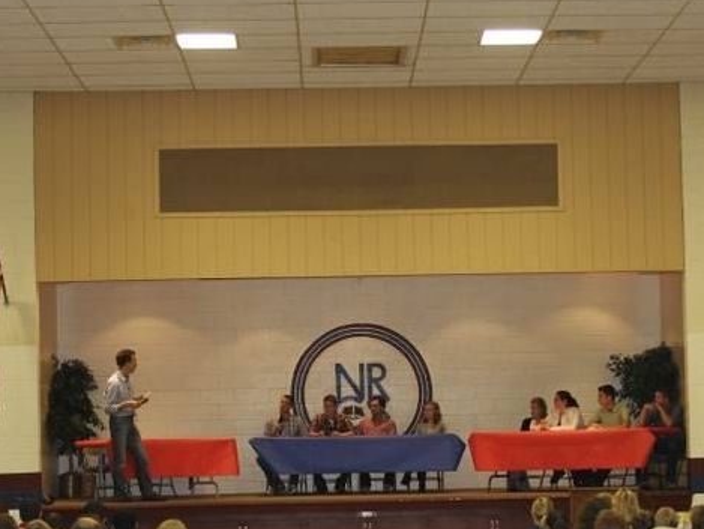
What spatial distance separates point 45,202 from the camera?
56.0 ft

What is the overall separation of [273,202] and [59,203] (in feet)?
7.21

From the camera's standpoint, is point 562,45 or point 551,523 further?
point 562,45

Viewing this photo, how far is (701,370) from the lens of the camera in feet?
55.3

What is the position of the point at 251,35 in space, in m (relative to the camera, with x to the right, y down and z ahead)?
(-0.90, -2.05, 14.85)

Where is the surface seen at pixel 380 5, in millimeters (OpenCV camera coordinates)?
(243, -2179, 13929)

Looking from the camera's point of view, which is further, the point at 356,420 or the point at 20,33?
the point at 356,420

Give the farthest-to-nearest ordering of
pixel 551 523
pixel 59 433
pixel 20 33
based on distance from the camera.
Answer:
1. pixel 59 433
2. pixel 20 33
3. pixel 551 523

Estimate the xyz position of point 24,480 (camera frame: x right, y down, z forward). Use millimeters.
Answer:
(-3319, 2189, 16810)

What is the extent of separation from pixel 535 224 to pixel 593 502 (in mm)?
6818

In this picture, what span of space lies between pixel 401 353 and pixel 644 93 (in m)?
4.37

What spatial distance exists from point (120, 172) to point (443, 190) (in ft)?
11.0

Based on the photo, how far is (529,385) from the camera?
758 inches

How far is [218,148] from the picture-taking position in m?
17.1

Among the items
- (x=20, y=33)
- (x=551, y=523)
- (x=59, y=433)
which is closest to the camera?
(x=551, y=523)

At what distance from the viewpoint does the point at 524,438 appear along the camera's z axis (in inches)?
642

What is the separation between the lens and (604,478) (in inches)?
666

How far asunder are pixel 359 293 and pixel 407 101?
10.4ft

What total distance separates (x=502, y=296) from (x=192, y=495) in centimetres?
435

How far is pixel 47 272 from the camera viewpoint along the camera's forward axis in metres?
17.1

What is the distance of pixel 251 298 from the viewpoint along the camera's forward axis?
19.4m

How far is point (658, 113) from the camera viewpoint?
56.1ft

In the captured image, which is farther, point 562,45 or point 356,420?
point 356,420
